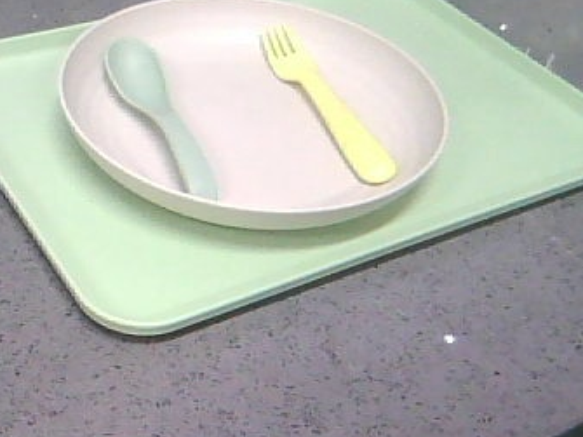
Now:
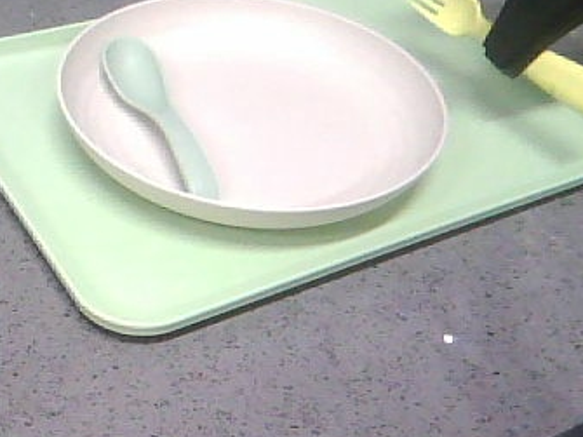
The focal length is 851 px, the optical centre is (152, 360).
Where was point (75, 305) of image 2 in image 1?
[78, 305]
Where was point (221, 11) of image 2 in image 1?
[223, 12]
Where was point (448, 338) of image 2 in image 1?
[449, 338]
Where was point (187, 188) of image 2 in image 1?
[186, 189]
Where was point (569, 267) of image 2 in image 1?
[570, 267]
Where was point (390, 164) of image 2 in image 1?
[391, 165]
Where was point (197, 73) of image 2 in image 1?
[199, 75]
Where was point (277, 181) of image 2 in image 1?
[278, 182]
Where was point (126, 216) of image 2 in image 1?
[127, 217]
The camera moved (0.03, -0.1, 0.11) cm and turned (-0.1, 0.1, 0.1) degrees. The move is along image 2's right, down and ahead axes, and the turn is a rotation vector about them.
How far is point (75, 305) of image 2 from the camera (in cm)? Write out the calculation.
In image 1: (78, 305)
Lens distortion: small
With the camera's turn undone = (78, 305) rotated by (0.1, -0.1, -0.1) degrees = (76, 304)
Disparity in x = 76 - 75 = 1 px, too small to triangulate
Estimated depth: about 40.9 cm
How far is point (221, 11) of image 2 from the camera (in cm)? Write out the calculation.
In image 1: (223, 12)
Lens distortion: small
With the camera's turn undone = (223, 12) rotated by (0.1, -0.1, -0.1) degrees = (221, 10)
Disparity in y = 10 - 11 = -1 px, too small to triangulate
Estimated depth: about 56.4 cm
